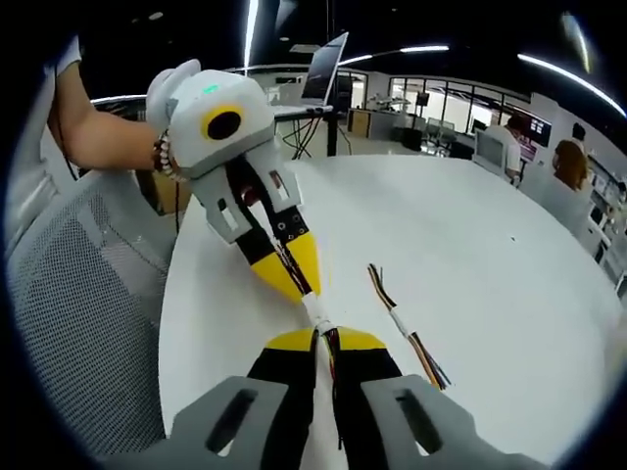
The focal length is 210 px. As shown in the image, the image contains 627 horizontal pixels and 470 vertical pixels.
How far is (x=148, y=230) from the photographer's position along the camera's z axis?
230mm

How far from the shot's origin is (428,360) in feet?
0.480

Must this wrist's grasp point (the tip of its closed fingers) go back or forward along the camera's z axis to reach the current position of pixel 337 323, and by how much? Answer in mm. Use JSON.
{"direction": "forward", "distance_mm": 55}

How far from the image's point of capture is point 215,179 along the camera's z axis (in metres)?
0.143

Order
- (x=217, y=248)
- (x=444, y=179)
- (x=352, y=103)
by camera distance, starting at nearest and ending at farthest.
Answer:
1. (x=217, y=248)
2. (x=444, y=179)
3. (x=352, y=103)

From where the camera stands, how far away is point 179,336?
154 millimetres

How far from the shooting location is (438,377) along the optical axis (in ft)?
0.432

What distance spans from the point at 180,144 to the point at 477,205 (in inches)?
22.39

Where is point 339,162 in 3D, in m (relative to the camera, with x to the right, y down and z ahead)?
(0.051, -0.220, 0.566)

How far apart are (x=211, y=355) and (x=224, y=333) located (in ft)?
0.090

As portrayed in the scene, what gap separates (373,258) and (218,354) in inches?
8.08

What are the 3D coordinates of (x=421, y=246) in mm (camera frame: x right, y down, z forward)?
(144, 11, 275)

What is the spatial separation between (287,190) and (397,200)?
0.961 feet

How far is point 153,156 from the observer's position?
14.6cm

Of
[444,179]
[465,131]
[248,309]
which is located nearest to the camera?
[248,309]

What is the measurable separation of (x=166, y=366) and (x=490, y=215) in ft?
2.041

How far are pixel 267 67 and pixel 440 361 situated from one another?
6.625 m

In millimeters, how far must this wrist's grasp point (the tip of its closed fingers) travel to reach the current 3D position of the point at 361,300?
84

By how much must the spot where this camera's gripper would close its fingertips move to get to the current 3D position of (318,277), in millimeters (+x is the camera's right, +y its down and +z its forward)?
(-13, -26, 25)

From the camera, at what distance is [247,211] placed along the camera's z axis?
152mm

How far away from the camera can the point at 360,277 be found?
22.9cm

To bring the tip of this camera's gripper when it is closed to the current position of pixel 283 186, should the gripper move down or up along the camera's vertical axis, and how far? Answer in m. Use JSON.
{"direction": "up", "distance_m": 0.096}

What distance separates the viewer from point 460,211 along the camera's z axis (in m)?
0.368

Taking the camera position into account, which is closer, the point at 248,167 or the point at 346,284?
the point at 248,167

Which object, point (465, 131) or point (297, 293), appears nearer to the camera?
point (297, 293)

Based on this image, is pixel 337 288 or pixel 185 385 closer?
pixel 185 385

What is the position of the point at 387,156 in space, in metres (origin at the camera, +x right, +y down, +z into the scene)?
(0.229, -0.288, 0.657)
